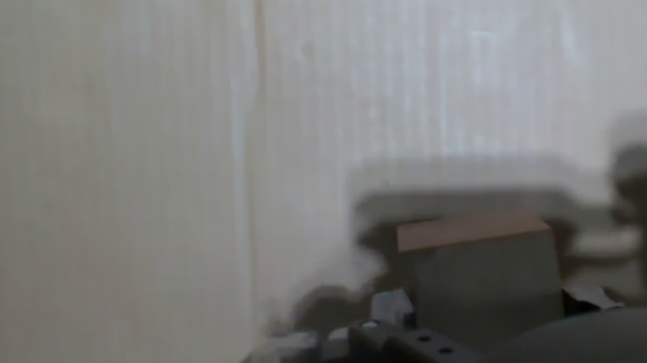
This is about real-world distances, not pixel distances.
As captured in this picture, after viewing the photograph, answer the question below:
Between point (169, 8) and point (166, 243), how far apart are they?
4.23 inches

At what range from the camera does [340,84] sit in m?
0.28

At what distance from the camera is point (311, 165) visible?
0.28m

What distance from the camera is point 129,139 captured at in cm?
29.5

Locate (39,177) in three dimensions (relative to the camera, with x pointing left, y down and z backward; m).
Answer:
(0.131, -0.002, -0.301)

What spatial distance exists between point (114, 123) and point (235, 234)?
75 millimetres

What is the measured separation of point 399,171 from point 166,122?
109 millimetres

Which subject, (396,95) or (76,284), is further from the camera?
(76,284)

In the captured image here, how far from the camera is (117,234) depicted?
29.9cm

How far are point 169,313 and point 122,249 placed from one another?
0.04m

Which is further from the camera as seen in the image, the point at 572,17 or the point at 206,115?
the point at 206,115

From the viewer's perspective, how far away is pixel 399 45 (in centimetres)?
27.5

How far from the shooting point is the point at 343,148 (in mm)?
282

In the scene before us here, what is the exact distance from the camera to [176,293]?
298mm

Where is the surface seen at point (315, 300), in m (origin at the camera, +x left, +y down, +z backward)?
(0.003, 0.055, -0.290)

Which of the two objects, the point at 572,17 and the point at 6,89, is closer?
the point at 572,17

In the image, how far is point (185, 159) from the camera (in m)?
0.29

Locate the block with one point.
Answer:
(477, 273)
